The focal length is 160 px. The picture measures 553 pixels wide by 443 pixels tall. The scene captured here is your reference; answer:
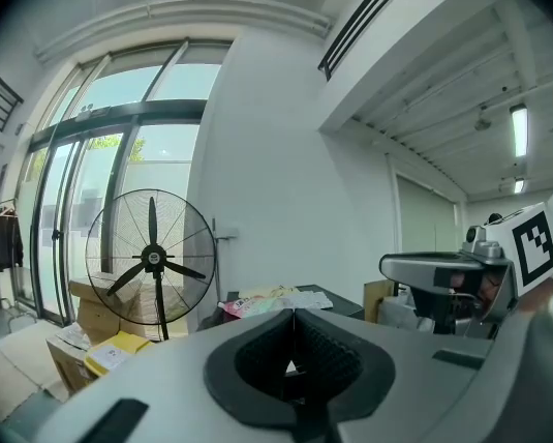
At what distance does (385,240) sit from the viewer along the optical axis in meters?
1.630

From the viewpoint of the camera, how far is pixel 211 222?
113.9 cm

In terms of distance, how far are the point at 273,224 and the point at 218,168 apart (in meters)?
0.646

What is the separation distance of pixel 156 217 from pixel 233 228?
0.544m

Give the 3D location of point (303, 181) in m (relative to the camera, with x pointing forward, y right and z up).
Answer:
(1.419, 0.245, 0.371)

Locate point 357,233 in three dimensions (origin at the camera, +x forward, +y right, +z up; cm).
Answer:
(151.4, 84.5, -11.6)

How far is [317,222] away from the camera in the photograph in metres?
1.399

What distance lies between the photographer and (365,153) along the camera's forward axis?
173.5 centimetres

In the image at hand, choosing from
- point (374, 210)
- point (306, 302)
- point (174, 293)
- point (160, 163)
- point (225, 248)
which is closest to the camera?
point (306, 302)

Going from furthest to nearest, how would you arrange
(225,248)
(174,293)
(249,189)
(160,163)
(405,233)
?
(405,233), (160,163), (249,189), (225,248), (174,293)

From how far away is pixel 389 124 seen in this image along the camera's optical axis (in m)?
1.571

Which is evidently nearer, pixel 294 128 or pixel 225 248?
pixel 225 248

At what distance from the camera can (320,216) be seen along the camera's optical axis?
55.75 inches

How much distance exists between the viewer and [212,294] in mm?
1058

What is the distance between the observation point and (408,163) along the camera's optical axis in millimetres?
1954

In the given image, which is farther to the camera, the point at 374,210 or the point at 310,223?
the point at 374,210

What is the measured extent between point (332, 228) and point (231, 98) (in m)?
1.641

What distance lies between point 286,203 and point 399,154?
6.489ft

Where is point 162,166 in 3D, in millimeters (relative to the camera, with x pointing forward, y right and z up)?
(1430, -1190, 594)

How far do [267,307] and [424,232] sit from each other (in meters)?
3.154

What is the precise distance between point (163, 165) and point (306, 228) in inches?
62.66

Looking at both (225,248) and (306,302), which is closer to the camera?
(306,302)

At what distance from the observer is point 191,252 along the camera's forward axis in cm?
95.1
